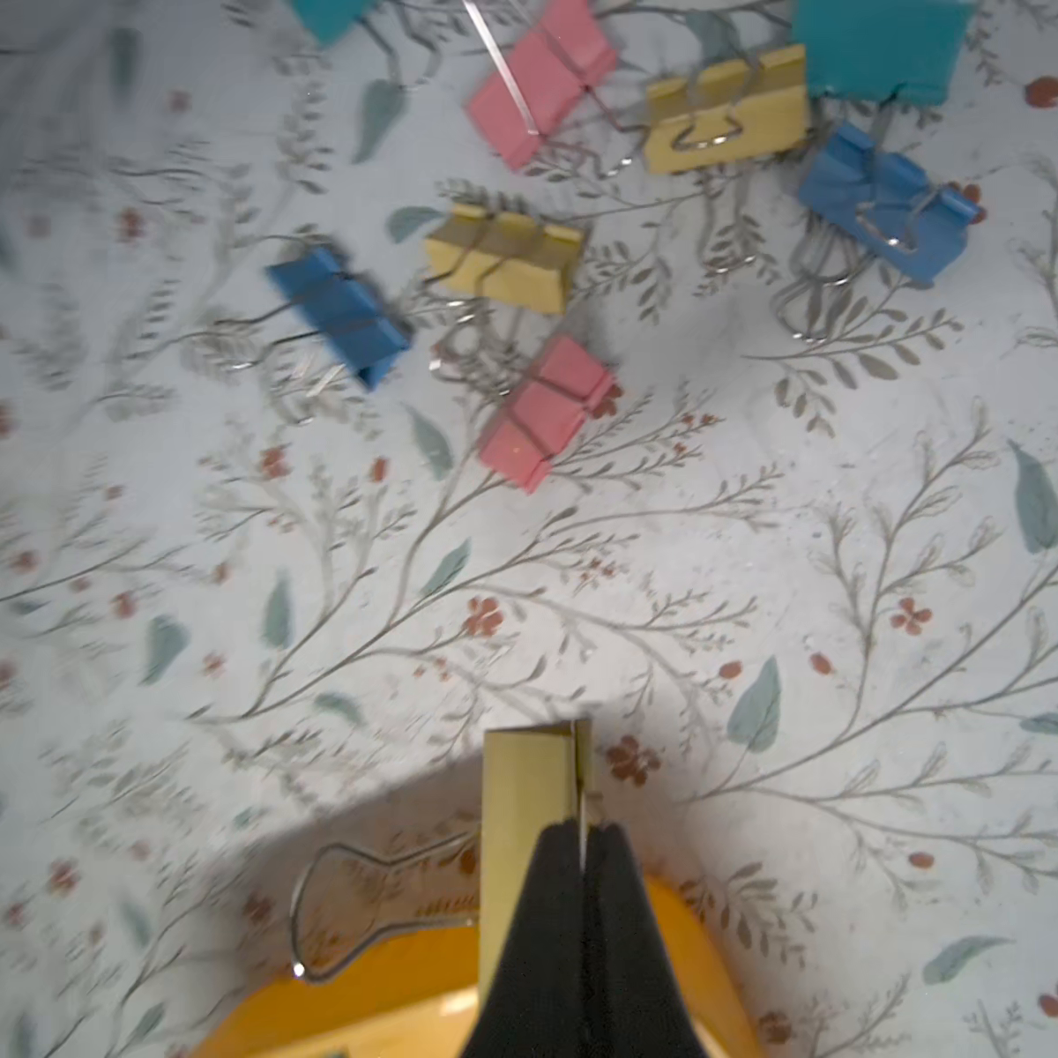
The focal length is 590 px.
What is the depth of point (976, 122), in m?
0.191
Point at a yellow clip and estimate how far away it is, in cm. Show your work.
Pixel: (759, 126)
Opposite edges: (650, 132), (806, 93)
Size in the image = sqrt((806 - 650)**2 + (132 - 93)**2) = 161 px
Physical size ~ 4.7 cm
Distance = focal length * physical size / size in the image = 590 * 4.7 / 161 = 17.2 cm
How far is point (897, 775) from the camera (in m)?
0.207
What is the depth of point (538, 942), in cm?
6.9
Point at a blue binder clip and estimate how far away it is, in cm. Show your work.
Pixel: (882, 49)
Opposite edges: (807, 52), (957, 52)
Size in the image = 957 - 807 = 150 px
Physical size ~ 4.4 cm
Distance = focal length * physical size / size in the image = 590 * 4.4 / 150 = 17.3 cm
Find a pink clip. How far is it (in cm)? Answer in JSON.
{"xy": [554, 85], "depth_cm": 20.4}
